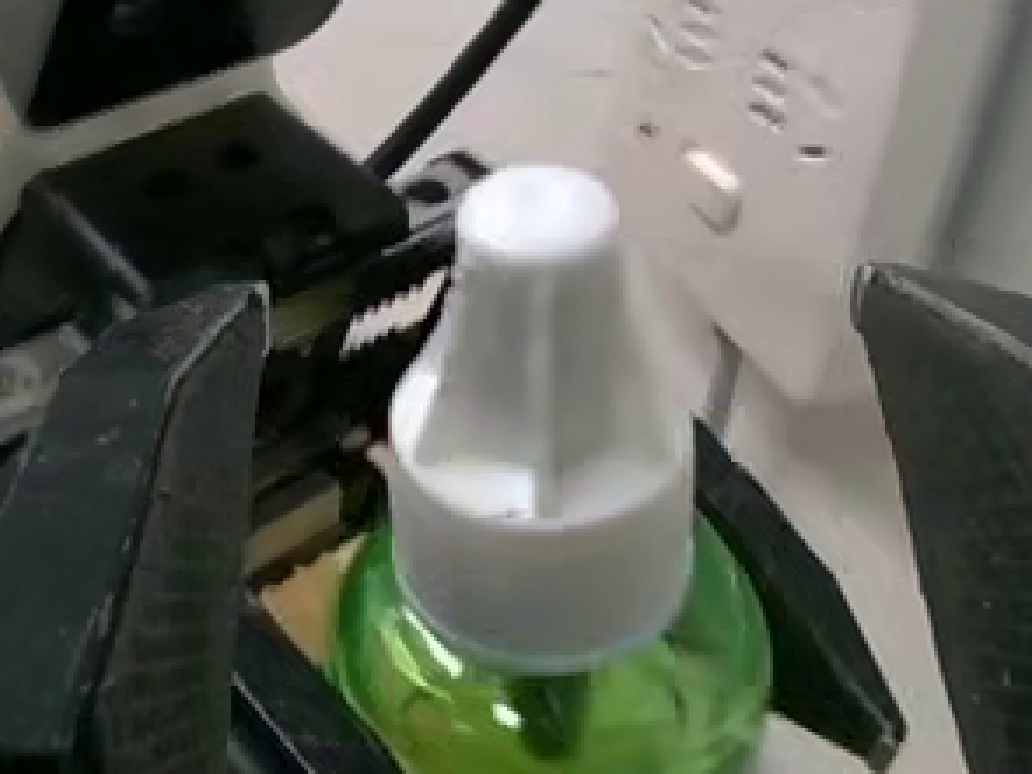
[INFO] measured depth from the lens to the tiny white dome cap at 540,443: 117 mm
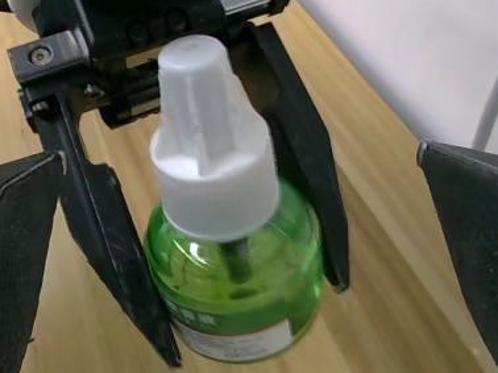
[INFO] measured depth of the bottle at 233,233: 106 mm
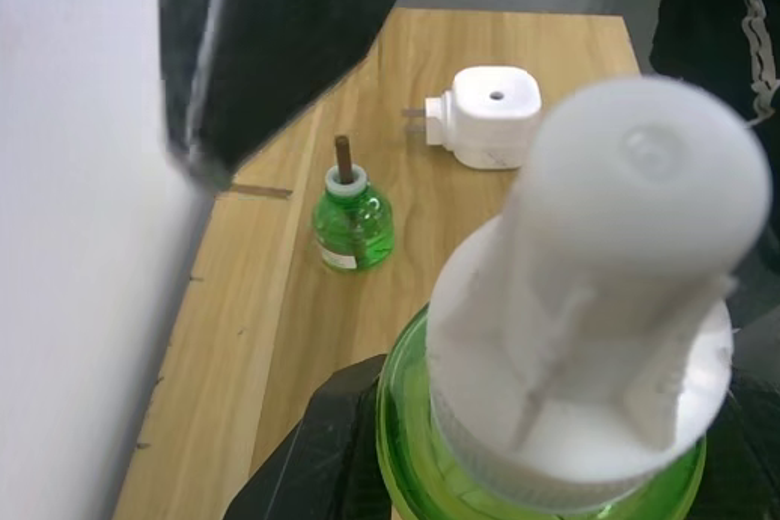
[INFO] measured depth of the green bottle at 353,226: 307 mm
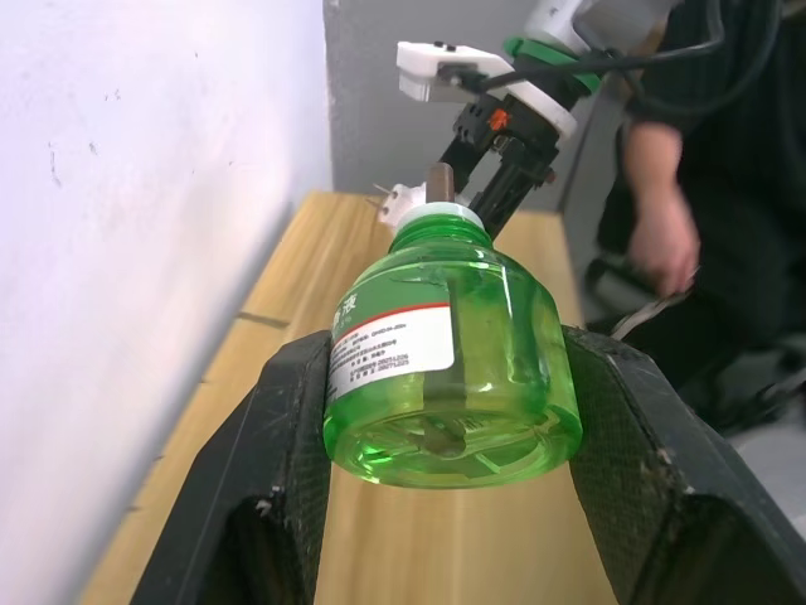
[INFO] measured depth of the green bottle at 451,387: 68 mm
